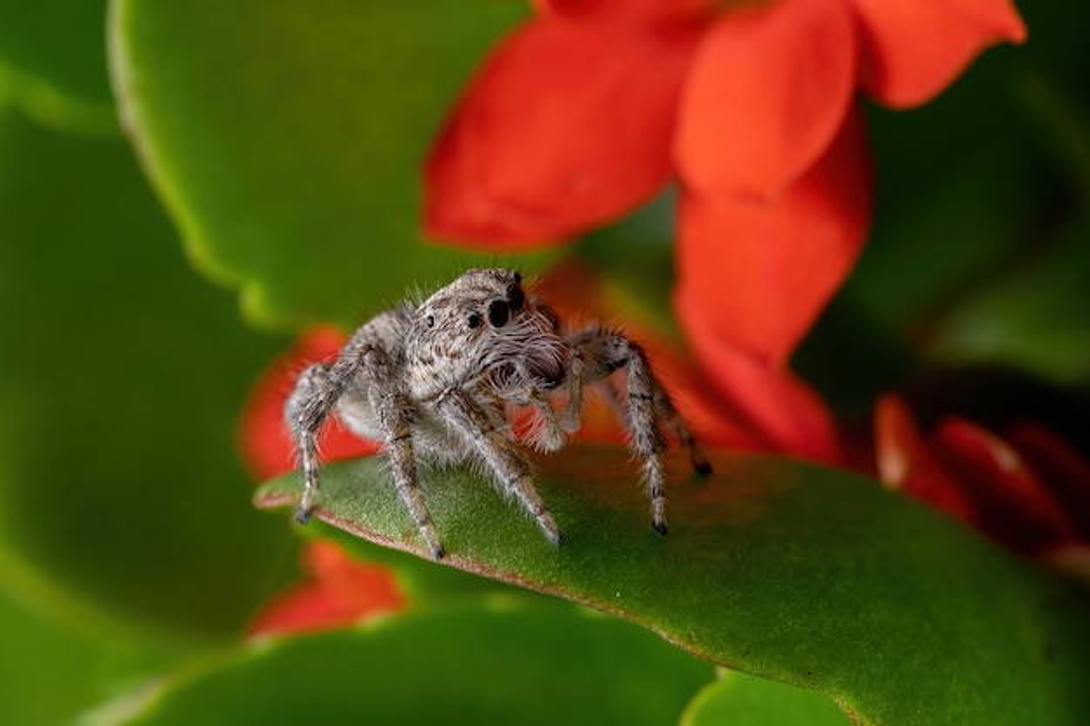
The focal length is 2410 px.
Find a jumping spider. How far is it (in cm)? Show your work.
Pixel: (476, 392)
Edge pixels: (295, 389), (667, 396)
Apparent span = sqrt((667 - 295)^2 + (396 - 389)^2) = 372 px
Actual span: about 1.2 cm
Distance = focal length * actual span / apparent span = 2410 * 1.2 / 372 = 7.8 cm
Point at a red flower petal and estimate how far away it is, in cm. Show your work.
Pixel: (558, 134)
Edge pixels: (425, 228), (693, 33)
Apparent span = sqrt((693 - 425)^2 + (228 - 33)^2) = 331 px
Actual span: about 1.1 cm
Distance = focal length * actual span / apparent span = 2410 * 1.1 / 331 = 8.0 cm
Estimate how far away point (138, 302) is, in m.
0.107
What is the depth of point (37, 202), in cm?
10.5
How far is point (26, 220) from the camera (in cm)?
10.5
